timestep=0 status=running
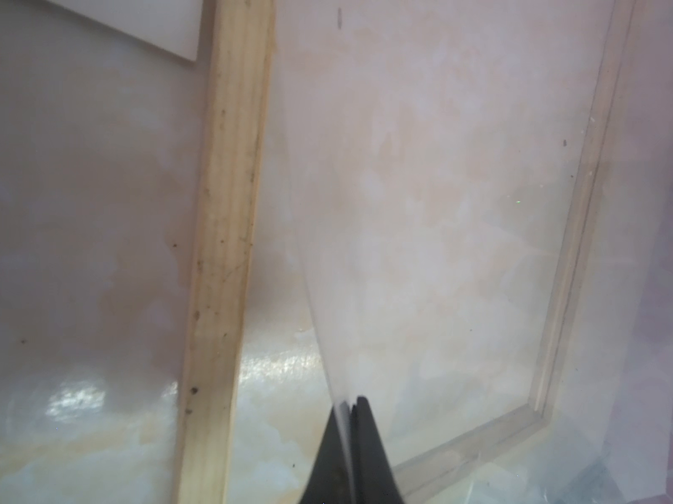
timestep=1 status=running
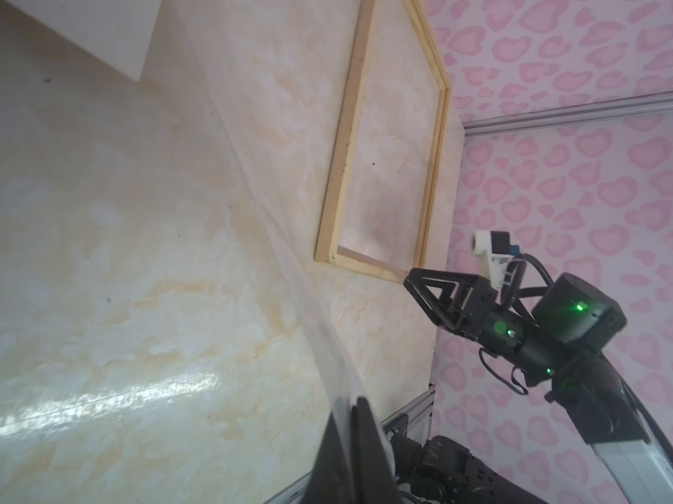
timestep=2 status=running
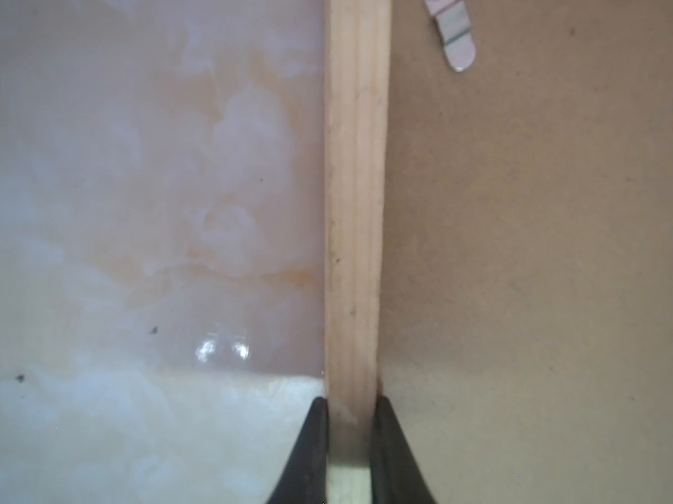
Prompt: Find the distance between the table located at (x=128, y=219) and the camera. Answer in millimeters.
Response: 90 mm

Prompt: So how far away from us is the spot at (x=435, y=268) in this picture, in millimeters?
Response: 98 mm

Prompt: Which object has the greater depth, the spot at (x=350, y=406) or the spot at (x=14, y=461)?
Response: The spot at (x=14, y=461)

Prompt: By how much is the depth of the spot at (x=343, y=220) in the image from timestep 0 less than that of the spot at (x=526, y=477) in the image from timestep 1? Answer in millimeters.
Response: 529 mm

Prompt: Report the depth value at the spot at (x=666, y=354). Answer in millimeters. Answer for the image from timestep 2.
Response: 108 mm

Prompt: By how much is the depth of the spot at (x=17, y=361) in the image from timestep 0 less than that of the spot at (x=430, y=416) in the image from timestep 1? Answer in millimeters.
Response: 705 mm

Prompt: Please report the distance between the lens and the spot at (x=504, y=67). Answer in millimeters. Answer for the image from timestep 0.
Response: 180 mm

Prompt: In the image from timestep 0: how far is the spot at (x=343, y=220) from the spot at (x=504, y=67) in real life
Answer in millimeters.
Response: 152 mm

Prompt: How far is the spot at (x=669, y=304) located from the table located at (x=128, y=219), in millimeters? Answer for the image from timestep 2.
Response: 194 mm

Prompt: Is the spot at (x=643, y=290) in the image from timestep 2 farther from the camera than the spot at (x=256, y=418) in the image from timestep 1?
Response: No

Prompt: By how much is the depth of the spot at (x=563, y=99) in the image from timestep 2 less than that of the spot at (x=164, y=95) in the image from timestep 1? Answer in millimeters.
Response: 114 mm

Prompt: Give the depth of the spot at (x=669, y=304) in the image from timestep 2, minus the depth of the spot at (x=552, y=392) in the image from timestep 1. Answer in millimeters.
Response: -216 mm

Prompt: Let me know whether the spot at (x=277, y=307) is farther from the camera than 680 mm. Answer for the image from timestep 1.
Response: No

